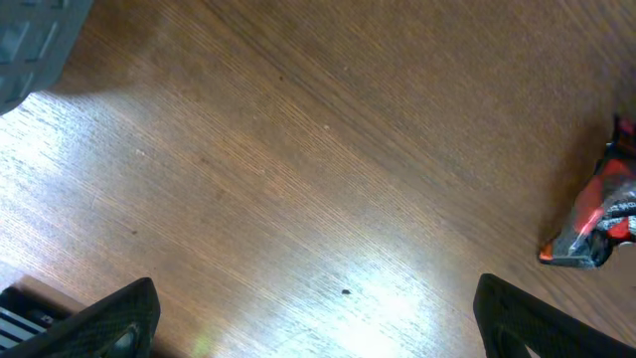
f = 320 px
the packet seen at (595, 213) distance along gripper axis ... 15.2 centimeters
the packet seen at (595, 213) offset left or right ... 22.6 centimeters to the right
